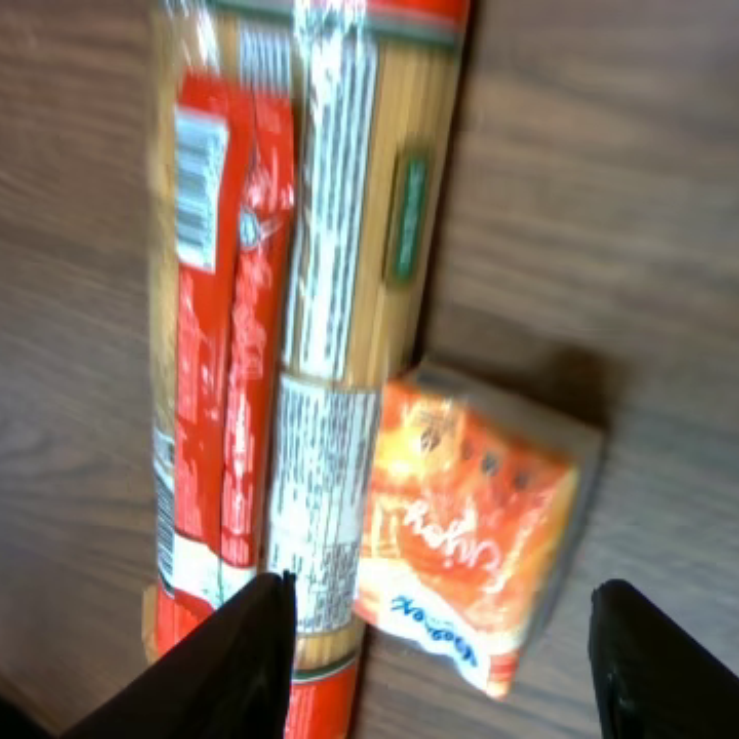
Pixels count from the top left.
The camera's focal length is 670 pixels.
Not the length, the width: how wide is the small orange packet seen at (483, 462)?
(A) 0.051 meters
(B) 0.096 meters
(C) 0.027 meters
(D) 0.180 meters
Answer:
A
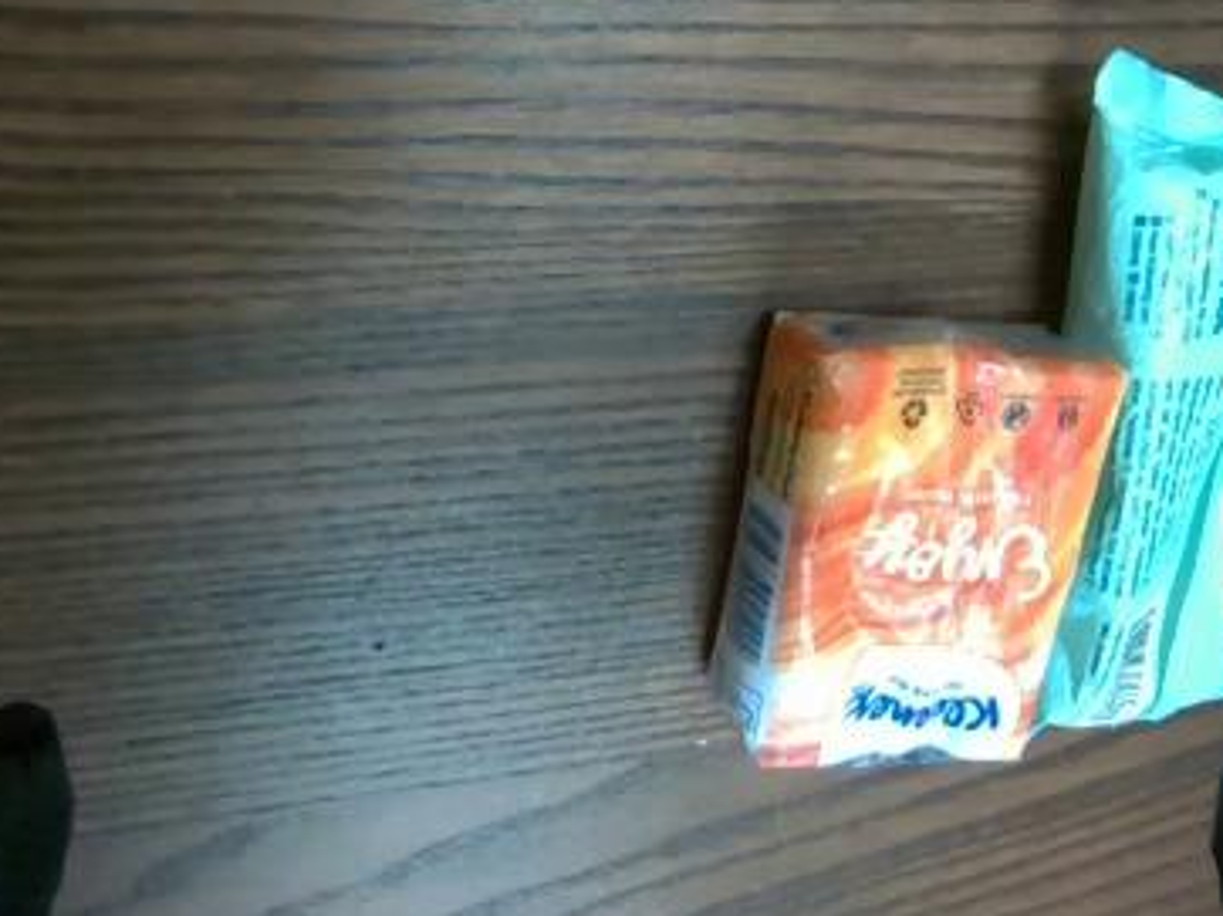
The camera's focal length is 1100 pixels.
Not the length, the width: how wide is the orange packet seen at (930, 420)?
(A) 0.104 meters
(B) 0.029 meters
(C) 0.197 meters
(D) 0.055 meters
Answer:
D
